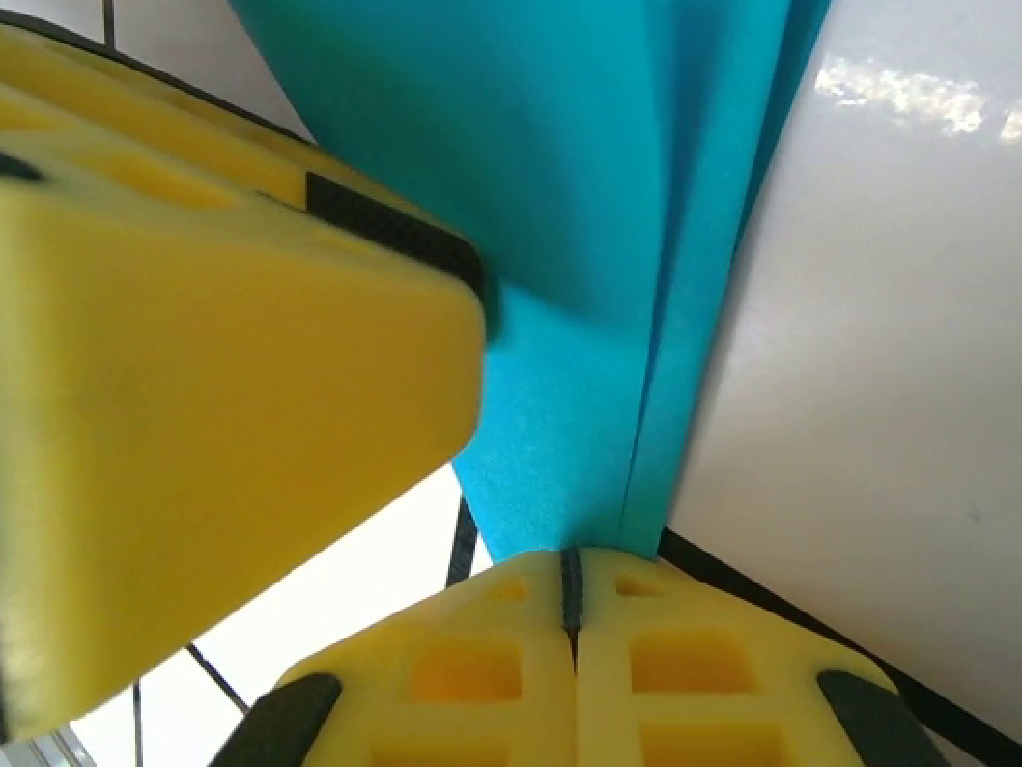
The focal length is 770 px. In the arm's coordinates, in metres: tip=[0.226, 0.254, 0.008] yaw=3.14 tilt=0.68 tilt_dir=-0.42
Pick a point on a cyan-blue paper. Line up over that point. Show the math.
Cyan-blue paper: pixel (528, 31)
Spot straight below the gripper: (584, 587)
Gap right in the image ≈ -0.003 m
Gap up in the image ≈ 0.066 m
Image right, in the arm's axes = (cos(yaw), sin(yaw)) = (cos(3.14), sin(3.14)) = (-1.000, 0.002)
Image up, in the arm's axes = (-sin(yaw), cos(yaw)) = (-0.002, -1.000)
Move = gap right × image right + gap up × image up = -0.003 × (-1.000, 0.002) + 0.066 × (-0.002, -1.000) = (0.003, -0.066) m
New position = tip + move = (0.226, 0.254) + (0.003, -0.066) = (0.229, 0.188) m
Distance to move = √(0.003² + (-0.066)²) = 0.066 m
Lined up before moving (within 0.02 m)? 0.066 ≥ 0.02, so no
